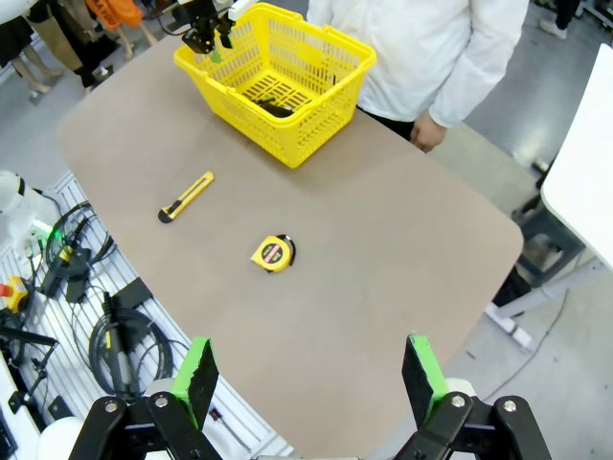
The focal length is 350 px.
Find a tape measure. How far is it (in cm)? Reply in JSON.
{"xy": [275, 254], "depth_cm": 61.1}
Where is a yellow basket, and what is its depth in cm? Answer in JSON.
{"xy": [288, 59], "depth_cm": 74.8}
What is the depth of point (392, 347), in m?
0.557
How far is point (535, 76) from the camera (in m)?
2.055
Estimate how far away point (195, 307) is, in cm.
60.3
